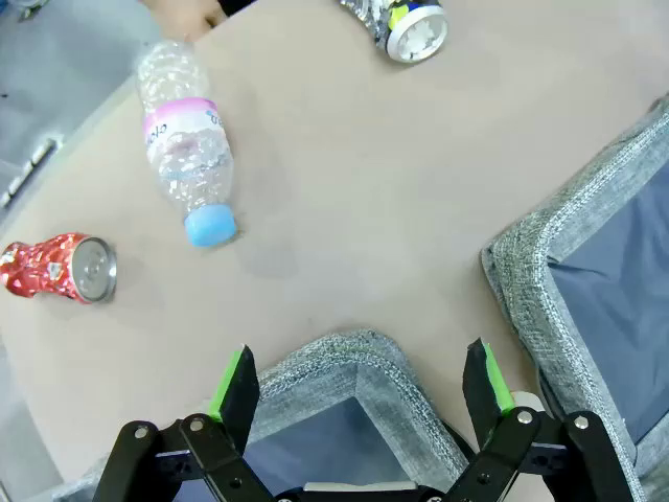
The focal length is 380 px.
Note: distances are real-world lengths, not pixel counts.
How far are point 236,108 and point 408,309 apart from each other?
0.194 m

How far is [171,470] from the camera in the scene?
0.089m

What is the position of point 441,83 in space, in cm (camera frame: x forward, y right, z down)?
(24.7, 7.4, -12.5)

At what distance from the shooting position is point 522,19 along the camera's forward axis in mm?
242

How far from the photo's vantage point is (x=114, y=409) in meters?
0.261

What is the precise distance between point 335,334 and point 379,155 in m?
0.121

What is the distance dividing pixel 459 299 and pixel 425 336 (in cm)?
3.1

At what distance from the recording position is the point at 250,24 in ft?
0.915

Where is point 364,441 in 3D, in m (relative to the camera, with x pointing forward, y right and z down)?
(0.224, 0.016, 0.119)

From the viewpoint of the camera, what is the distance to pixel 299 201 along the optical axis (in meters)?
0.253

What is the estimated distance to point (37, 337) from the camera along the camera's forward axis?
0.932 feet

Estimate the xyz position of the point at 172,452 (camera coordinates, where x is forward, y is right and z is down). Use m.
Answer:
(0.087, -0.045, 0.053)

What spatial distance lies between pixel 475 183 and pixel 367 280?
0.096 meters

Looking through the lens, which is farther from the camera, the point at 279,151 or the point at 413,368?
the point at 279,151

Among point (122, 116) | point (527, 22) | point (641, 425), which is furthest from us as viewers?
point (122, 116)

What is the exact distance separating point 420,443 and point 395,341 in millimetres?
68

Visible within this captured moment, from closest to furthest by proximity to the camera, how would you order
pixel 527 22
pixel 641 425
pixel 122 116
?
pixel 641 425
pixel 527 22
pixel 122 116

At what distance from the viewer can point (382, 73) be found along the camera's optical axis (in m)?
0.254

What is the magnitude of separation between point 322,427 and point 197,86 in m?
0.250

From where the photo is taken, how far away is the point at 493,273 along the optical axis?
8.52 inches

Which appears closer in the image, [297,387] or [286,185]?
[297,387]

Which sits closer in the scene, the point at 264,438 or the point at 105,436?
the point at 264,438

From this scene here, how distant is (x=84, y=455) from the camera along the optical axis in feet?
0.860
